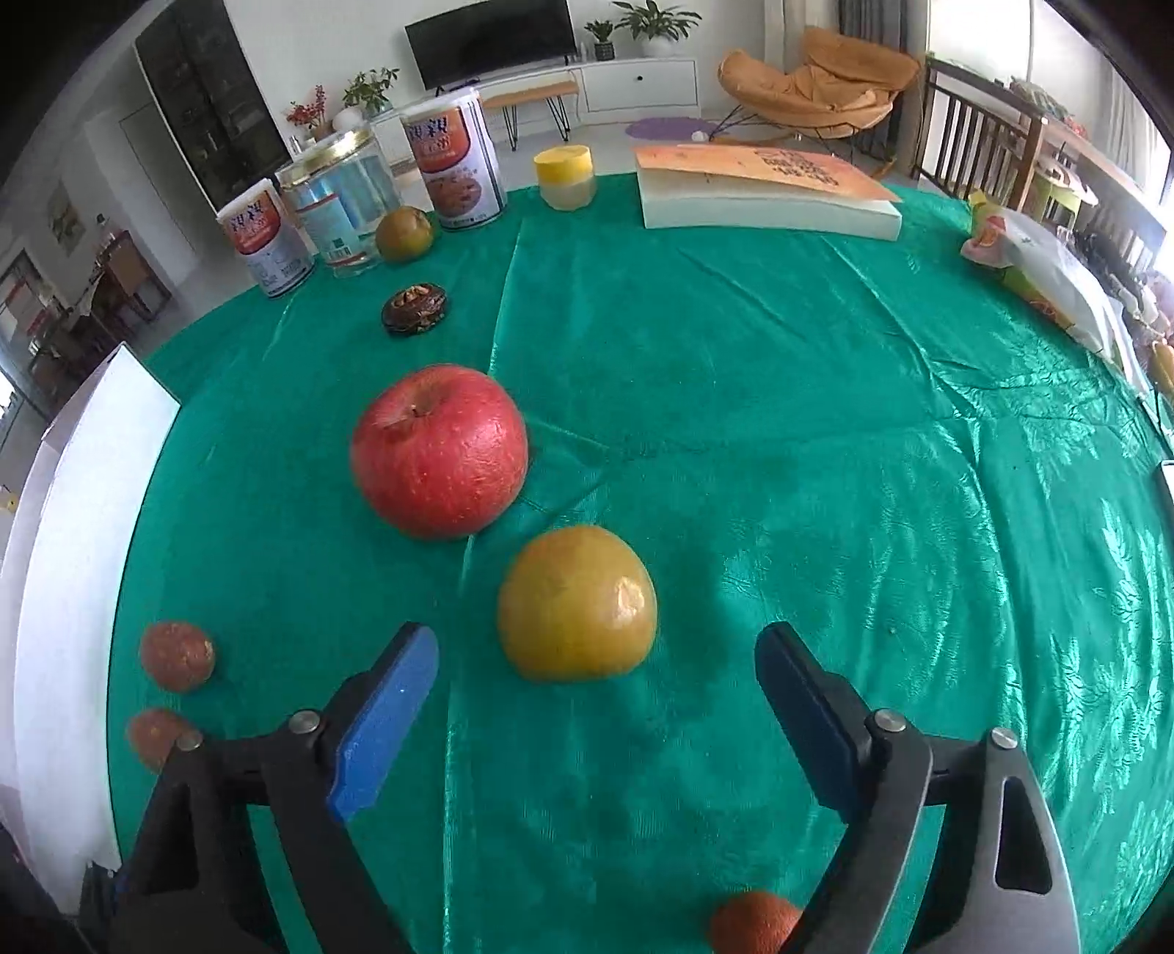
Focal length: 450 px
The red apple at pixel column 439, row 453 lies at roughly 5.6 in from the camera.
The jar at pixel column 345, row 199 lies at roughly 10.2 in from the camera.
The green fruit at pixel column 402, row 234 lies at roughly 11.1 in from the camera.
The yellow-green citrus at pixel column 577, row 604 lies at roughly 4.8 in from the camera.
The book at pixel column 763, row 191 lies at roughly 9.8 in from the camera.
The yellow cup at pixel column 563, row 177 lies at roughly 11.2 in from the camera.
